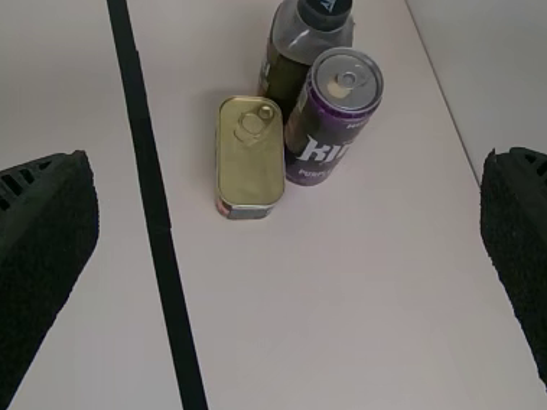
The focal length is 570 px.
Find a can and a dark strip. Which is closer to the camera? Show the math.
Can: at (344, 90), depth: about 40.8 cm
Dark strip: at (129, 58), depth: about 54.1 cm
Depths: 40.8 < 54.1
Closer to the camera: can
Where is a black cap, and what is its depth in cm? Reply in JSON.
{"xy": [324, 3], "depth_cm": 41.7}
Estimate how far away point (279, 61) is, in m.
0.456
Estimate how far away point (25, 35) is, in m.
0.524
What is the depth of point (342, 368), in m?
0.469
